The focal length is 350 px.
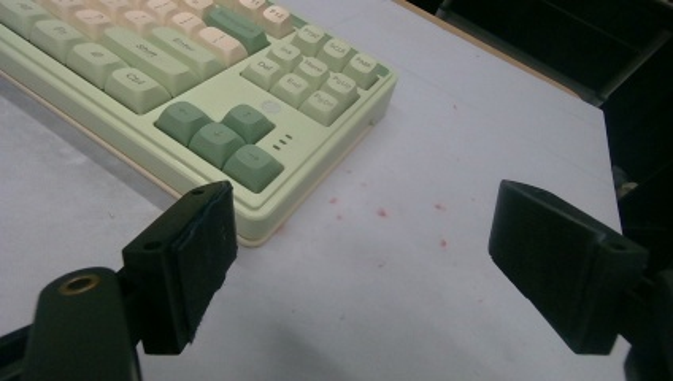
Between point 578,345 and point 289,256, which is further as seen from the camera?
point 289,256

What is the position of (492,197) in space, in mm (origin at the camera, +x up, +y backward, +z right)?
(-4, -224, 103)

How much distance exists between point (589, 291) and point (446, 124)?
213 mm

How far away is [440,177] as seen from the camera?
0.222 m

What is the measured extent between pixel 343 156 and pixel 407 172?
4.3 centimetres

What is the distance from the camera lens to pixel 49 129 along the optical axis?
157 mm

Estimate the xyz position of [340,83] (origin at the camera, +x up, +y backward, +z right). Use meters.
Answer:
(0.060, -0.190, 0.003)

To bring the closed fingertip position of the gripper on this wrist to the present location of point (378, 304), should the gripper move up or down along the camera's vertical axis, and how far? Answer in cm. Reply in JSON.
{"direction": "down", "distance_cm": 4.1}

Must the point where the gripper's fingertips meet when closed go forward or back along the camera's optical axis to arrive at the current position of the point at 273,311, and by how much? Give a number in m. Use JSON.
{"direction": "forward", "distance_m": 0.021}

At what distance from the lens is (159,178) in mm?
149

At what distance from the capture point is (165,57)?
6.63 inches

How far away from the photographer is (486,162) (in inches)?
9.80

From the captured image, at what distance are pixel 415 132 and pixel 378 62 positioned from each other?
5.5 cm

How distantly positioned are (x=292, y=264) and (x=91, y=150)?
0.106 metres

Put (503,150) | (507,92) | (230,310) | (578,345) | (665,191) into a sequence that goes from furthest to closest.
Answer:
(665,191), (507,92), (503,150), (230,310), (578,345)

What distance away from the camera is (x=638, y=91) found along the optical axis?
52.96 inches

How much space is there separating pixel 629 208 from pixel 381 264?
1.563 meters

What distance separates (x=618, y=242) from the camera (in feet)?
0.225

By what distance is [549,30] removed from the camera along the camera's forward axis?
4.450 ft

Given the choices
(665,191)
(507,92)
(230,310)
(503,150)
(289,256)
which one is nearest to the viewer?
(230,310)

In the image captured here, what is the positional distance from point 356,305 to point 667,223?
1569 millimetres

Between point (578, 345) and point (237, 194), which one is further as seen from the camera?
point (237, 194)

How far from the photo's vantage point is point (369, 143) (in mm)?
222

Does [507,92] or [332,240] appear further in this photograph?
[507,92]

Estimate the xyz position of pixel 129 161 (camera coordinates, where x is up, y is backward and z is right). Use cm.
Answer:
(1.3, -15.1, -9.1)

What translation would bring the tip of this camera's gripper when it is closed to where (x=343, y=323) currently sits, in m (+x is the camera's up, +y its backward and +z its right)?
(-0.045, -0.027, -0.006)

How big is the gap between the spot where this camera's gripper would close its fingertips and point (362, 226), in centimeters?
6.4
